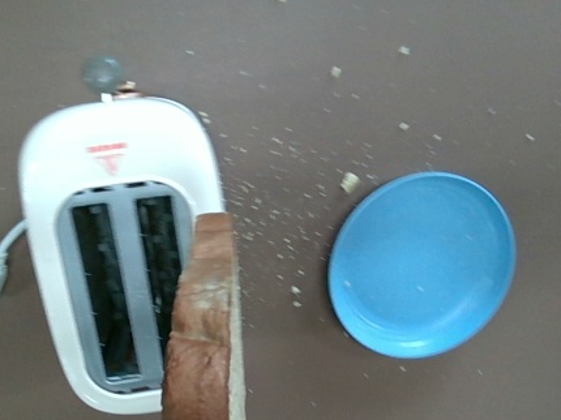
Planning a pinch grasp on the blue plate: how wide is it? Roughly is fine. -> Roughly 20 centimetres
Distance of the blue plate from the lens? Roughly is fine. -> Roughly 53 centimetres
